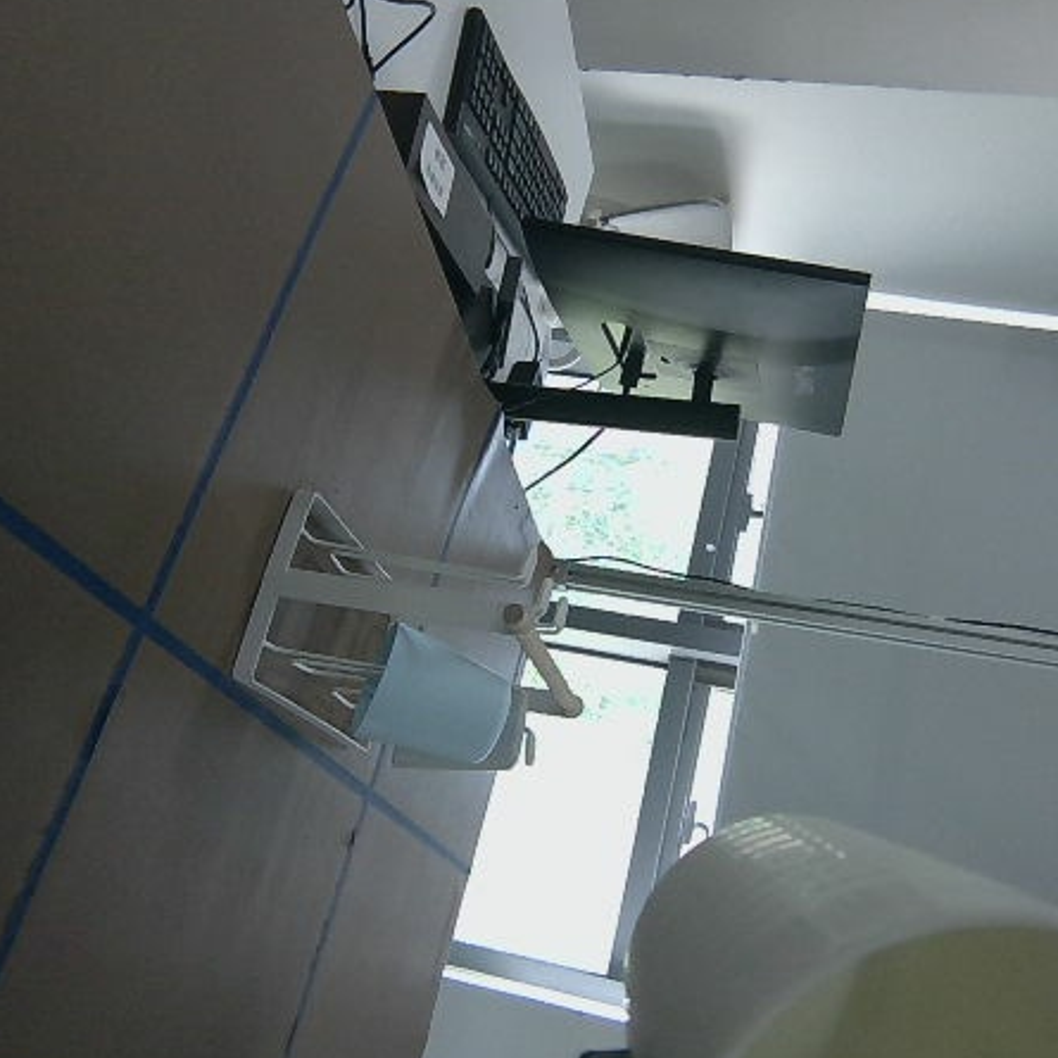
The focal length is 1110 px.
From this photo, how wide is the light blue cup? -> About 3.4 inches.
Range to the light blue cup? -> About 26.3 inches.
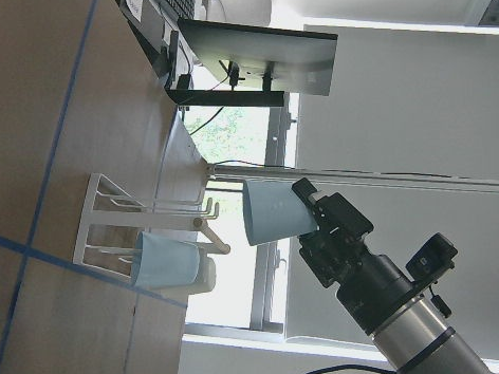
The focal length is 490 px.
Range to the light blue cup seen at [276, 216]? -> About 21.5 inches.
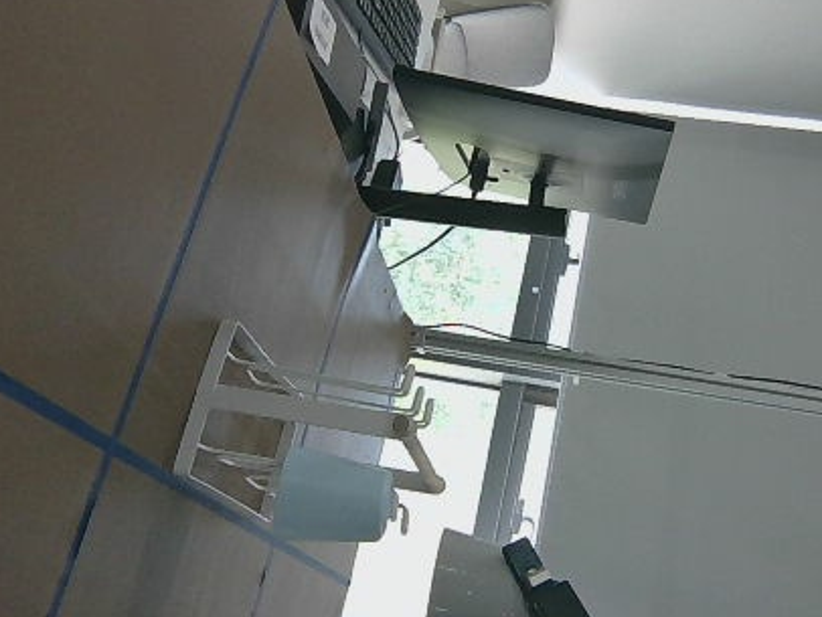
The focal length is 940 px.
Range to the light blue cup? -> About 28.5 inches.
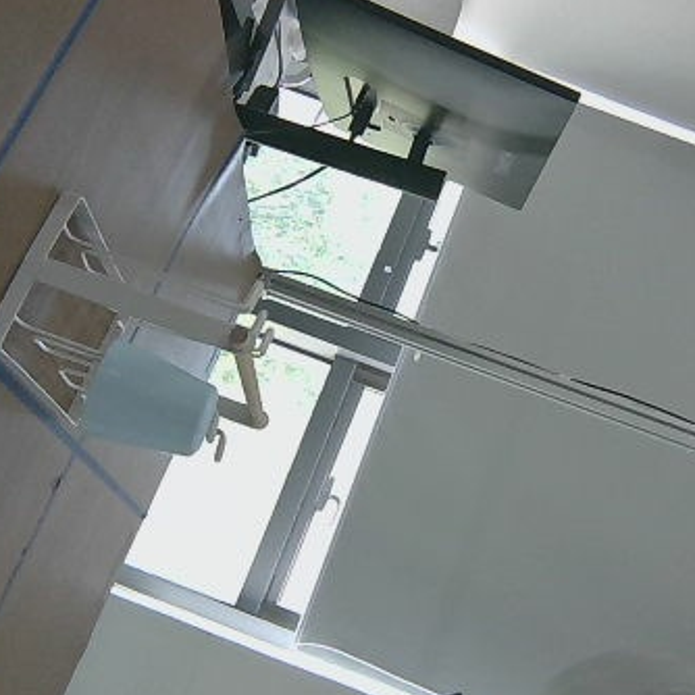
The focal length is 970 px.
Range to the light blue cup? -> About 27.1 inches.
